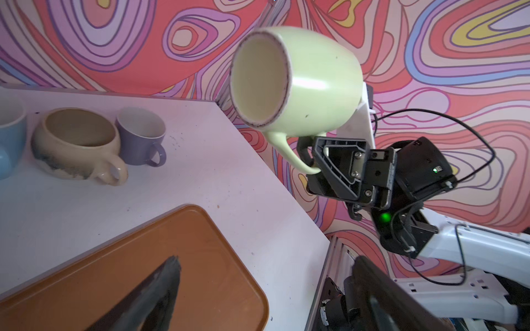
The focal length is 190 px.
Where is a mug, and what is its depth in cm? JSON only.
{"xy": [297, 76], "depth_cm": 11.7}
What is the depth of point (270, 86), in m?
0.126
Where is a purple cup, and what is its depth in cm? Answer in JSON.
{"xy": [140, 125], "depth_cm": 40.7}
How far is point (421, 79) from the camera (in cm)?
51.3
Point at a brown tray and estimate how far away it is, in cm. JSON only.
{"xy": [221, 299], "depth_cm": 33.6}
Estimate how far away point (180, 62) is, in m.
0.594
